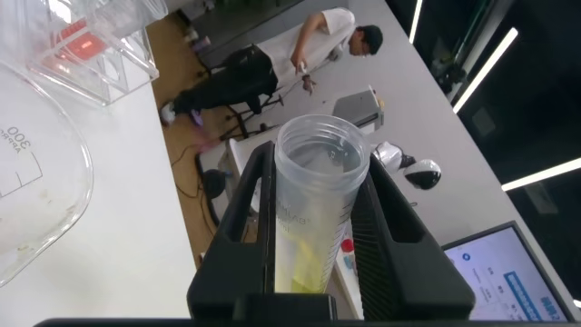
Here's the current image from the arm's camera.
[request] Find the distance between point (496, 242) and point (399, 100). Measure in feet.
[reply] 5.2
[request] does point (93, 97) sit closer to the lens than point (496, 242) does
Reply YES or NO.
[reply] YES
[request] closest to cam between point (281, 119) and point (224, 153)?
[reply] point (224, 153)
